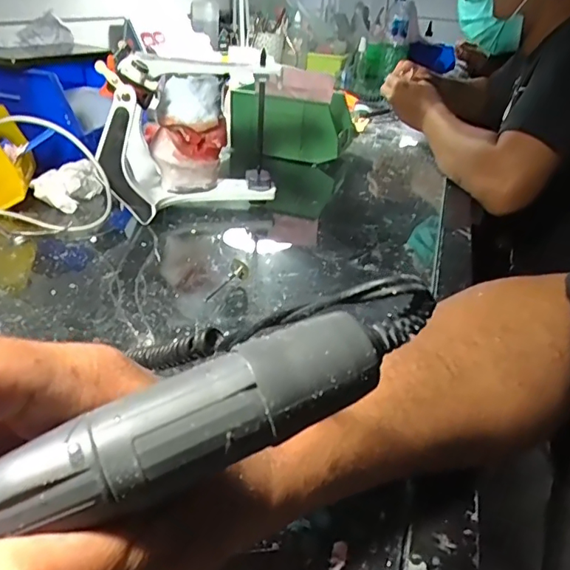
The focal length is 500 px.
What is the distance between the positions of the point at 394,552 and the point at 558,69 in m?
0.528

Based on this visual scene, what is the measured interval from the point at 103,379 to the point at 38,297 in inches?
11.49

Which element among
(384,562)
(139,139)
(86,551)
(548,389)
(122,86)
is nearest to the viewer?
(86,551)

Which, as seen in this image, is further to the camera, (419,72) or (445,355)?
(419,72)

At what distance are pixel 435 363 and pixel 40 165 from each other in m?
0.545

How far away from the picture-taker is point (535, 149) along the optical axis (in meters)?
0.640

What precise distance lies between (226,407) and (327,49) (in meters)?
1.827

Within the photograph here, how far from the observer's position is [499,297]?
0.919 ft

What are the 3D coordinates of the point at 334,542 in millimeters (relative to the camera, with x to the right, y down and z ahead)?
(23, 116, 226)

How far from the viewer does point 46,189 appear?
1.719 ft

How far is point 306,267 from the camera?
457mm

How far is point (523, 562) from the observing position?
99.9 centimetres

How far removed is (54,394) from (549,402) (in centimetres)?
23.2

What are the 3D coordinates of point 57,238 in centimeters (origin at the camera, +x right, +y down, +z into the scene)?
(-21.5, -4.4, 47.3)

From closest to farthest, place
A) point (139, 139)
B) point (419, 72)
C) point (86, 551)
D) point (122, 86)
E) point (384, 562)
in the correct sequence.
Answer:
point (86, 551), point (384, 562), point (122, 86), point (139, 139), point (419, 72)

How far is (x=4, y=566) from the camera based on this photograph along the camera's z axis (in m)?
0.098

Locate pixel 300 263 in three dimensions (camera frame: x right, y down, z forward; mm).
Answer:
(15, -19, 461)

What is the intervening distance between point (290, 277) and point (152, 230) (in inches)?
6.60

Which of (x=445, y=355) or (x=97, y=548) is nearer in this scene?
(x=97, y=548)

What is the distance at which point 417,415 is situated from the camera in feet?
0.730

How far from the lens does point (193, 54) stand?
105.3cm

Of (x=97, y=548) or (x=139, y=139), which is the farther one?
(x=139, y=139)

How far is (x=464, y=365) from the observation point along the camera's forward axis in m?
0.244
